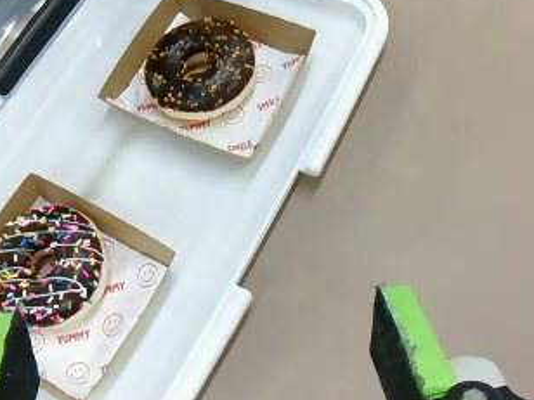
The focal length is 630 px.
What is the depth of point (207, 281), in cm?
44.5
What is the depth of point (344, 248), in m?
0.448
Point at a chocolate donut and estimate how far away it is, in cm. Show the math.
Position in the image: (200, 68)
Endpoints: (151, 94), (251, 44)
Span in pixels = sqrt((251 - 151)^2 + (94 - 44)^2) = 112 px
Real span ≈ 9.2 cm
Depth = focal length * real span / span in pixels = 630 * 9.2 / 112 = 51.8 cm
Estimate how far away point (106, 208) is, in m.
0.488
